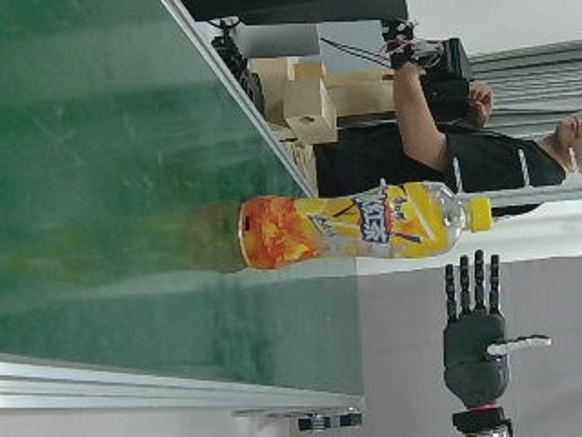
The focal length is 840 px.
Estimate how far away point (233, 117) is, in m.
0.74
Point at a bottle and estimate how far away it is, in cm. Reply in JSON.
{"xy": [415, 219], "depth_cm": 78.3}
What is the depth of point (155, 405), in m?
0.49
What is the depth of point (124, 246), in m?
0.46
